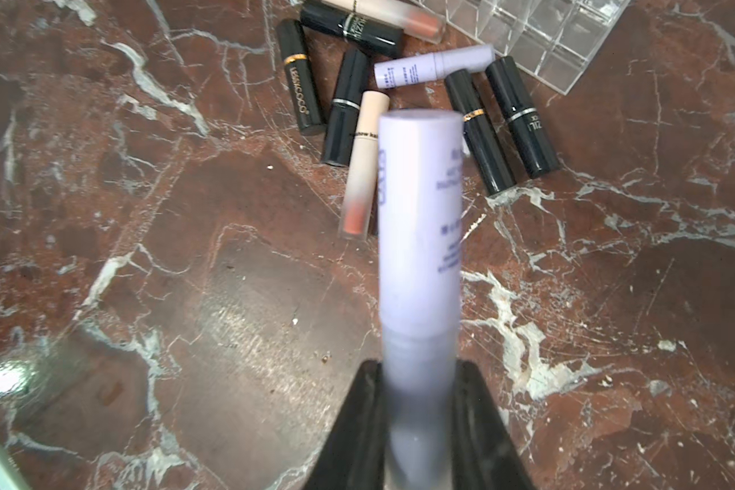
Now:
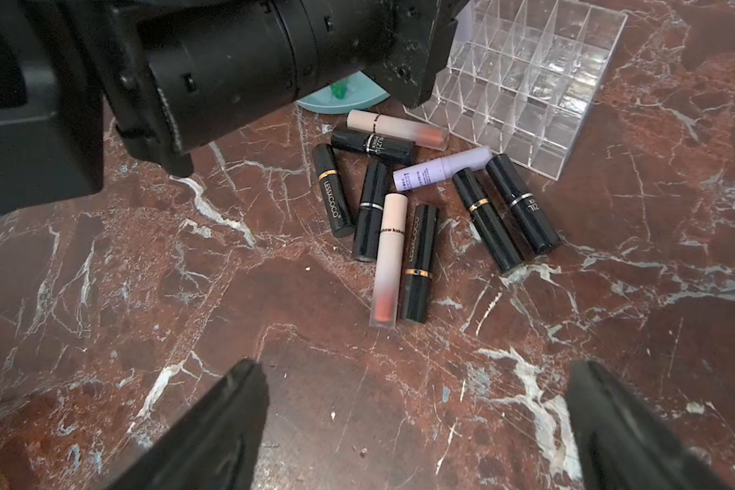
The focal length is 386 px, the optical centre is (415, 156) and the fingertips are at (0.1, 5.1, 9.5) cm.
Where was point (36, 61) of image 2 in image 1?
out of view
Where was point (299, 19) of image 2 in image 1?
out of view
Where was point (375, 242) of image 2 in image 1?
[349, 146]
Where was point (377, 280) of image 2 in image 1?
[349, 189]
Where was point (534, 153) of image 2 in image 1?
[545, 60]
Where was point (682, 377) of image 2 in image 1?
[660, 316]
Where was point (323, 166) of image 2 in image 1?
[290, 48]
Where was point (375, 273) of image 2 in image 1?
[347, 180]
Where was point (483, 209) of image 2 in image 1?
[477, 120]
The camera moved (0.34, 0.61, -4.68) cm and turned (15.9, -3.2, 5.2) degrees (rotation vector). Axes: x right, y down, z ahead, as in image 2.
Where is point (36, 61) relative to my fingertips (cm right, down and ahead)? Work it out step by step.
In image 1: out of view, so can't triangulate
Estimated depth ~ 10.3 cm
Right of the camera = (x - centre x) * depth / focal length = (36 - 415) * 10.3 / 386 = -10.1 cm
Down from the camera = (y - centre y) * depth / focal length = (61 - 156) * 10.3 / 386 = -2.5 cm
Offset = (right, down, depth) - fingertips = (-10.1, -2.5, 10.3) - (0.1, 5.1, 9.5) = (-10.2, -7.6, 0.8) cm
Between the fingers? no
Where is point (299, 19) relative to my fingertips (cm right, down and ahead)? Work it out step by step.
In image 1: out of view, so can't triangulate
Estimated depth ~ 14.8 cm
Right of the camera ~ -4.4 cm
Down from the camera ~ -4.9 cm
Offset = (right, down, depth) - fingertips = (-4.4, -4.9, 14.8) - (0.1, 5.1, 9.5) = (-4.5, -10.0, 5.3) cm
Between the fingers? no
